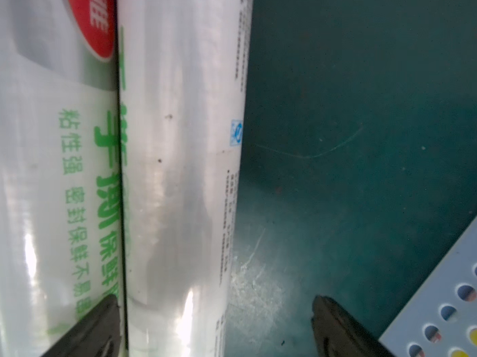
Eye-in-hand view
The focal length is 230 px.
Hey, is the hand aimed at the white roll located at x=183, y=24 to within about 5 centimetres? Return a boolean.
False

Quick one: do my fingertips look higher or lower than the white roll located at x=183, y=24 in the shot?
Lower

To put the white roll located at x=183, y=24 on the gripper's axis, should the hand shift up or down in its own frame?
Up

